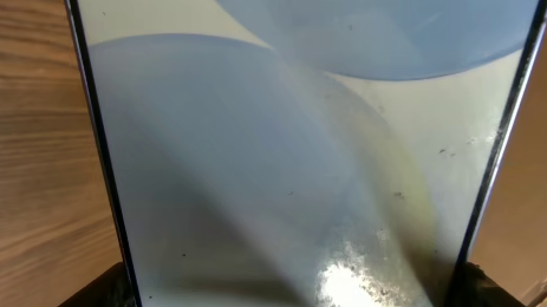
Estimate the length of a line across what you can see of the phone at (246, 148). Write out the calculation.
Actual size ≈ 7.6 cm
Endpoints: (99, 148), (502, 148)
Size in pixels = 502 - 99 = 403 px
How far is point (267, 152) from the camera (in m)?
0.072
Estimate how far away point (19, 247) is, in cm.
24.8
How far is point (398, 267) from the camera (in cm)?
8.1
